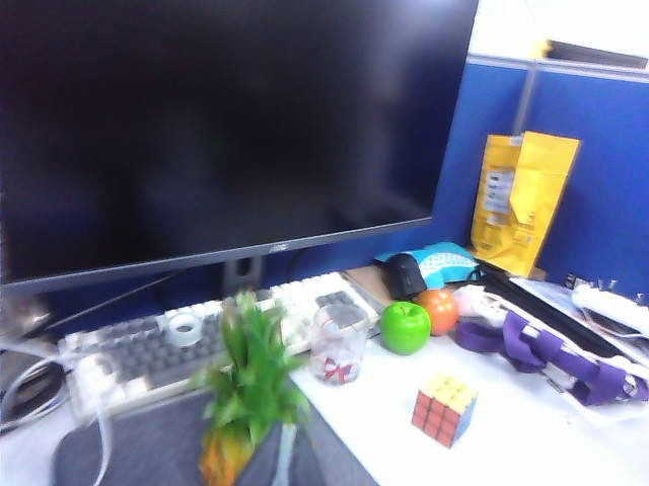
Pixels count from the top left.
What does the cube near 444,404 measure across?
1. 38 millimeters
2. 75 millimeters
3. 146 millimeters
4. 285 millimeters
2
